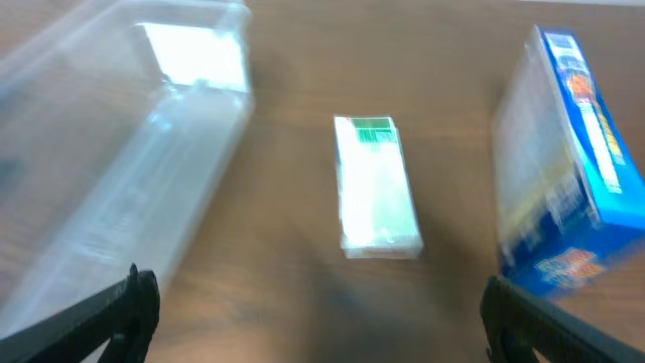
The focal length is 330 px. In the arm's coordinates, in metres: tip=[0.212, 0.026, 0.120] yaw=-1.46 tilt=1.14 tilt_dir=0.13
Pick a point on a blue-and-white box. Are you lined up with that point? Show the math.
Blue-and-white box: pixel (569, 182)
Where the gripper would land if lowered vertically: below the image
Offset right in the image ≈ 0.131 m
Offset up in the image ≈ 0.078 m
Image right, in the arm's axes = (cos(yaw), sin(yaw)) = (cos(-1.46), sin(-1.46)) = (0.111, -0.994)
Image up, in the arm's axes = (-sin(yaw), cos(yaw)) = (0.994, 0.111)
Move = offset right * image right + offset up * image up = 0.131 * (0.111, -0.994) + 0.078 * (0.994, 0.111) = (0.092, -0.122) m
Target = tip + move = (0.212, 0.026) + (0.092, -0.122) = (0.304, -0.096) m
Distance to move = sqrt(0.092^2 + (-0.122)^2) = 0.153 m
Lined up (within 0.02 m)? 0.153 >= 0.02, so no
